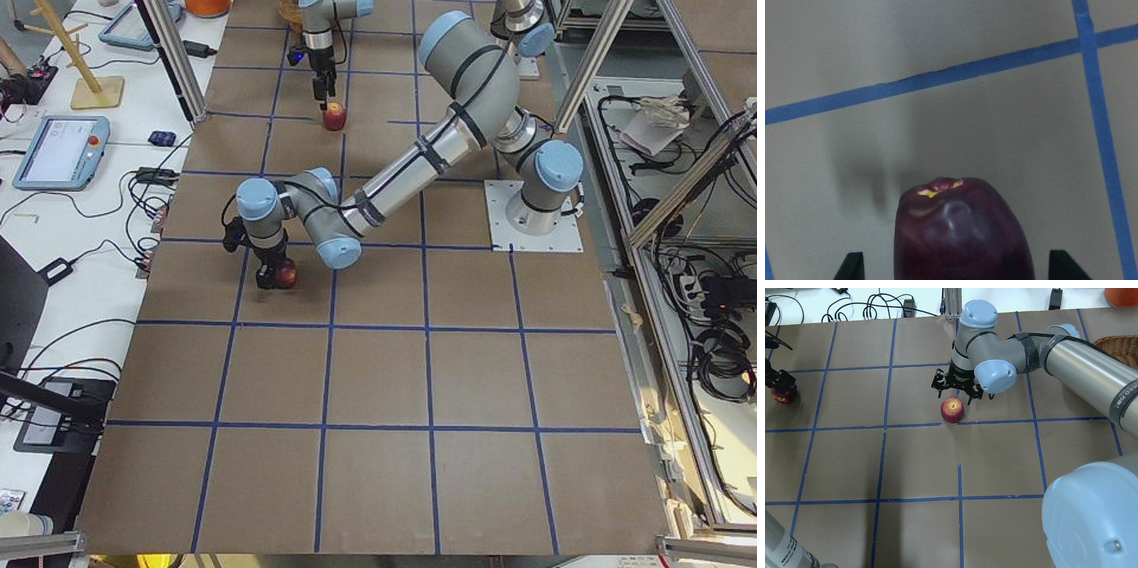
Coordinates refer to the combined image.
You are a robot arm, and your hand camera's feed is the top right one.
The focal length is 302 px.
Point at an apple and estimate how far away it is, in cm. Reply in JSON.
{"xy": [963, 247], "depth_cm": 15.2}
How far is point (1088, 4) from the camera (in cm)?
18.7
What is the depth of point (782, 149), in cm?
19.3
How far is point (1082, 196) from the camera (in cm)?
19.6
